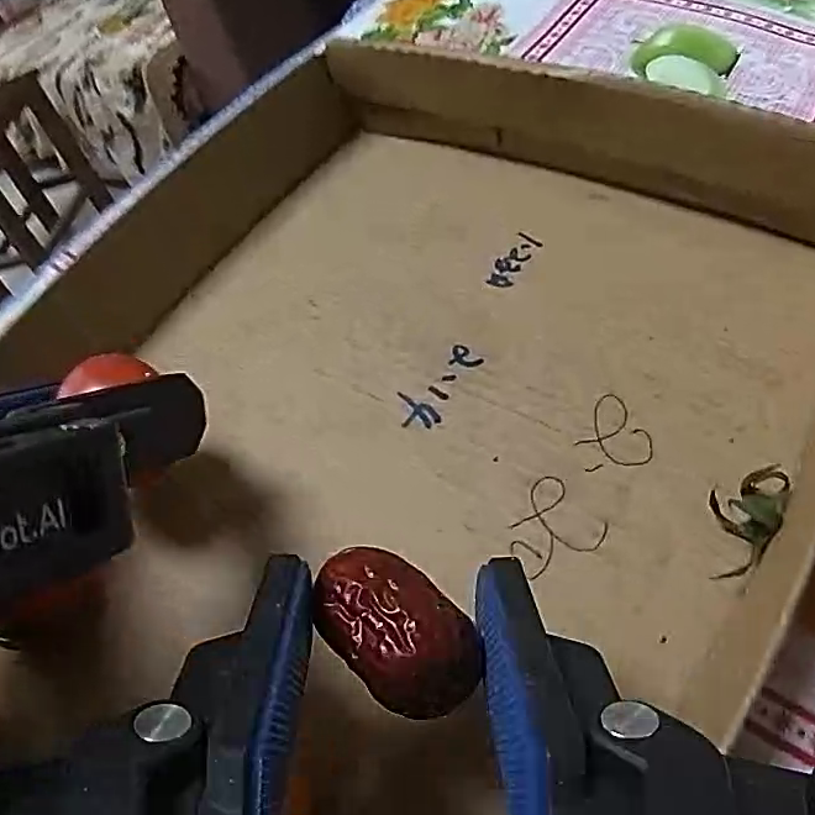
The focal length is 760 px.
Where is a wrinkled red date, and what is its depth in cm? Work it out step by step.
Location: (384, 615)
Edge pixels: (353, 671), (437, 588)
Size in the image = √((437 − 353)² + (671 − 588)²) = 118 px
Actual size ≈ 1.8 cm
Depth = focal length × actual size ÷ size in the image = 760 × 1.8 ÷ 118 = 11.6 cm
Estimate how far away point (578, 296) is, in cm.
19.9
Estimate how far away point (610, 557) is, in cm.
15.3
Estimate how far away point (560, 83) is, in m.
0.211
